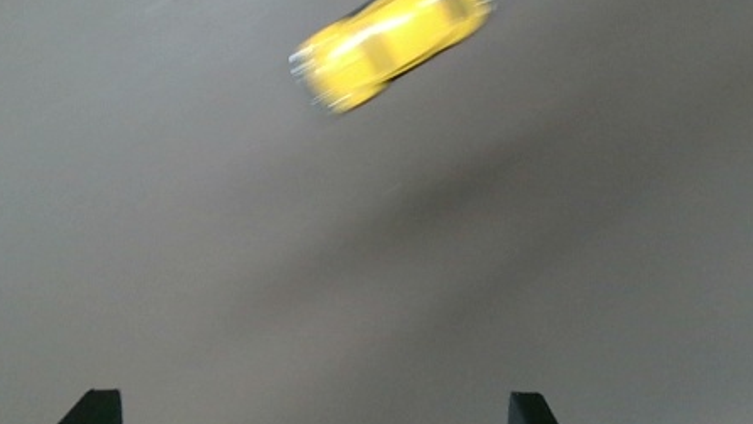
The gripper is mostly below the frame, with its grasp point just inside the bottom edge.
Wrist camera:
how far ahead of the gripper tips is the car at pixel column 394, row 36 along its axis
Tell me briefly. 21.1 cm.
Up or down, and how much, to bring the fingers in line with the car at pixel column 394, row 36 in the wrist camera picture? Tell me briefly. Moving 11.3 cm up aligns it.
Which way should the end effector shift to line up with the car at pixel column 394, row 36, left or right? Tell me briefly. Right, that's it.
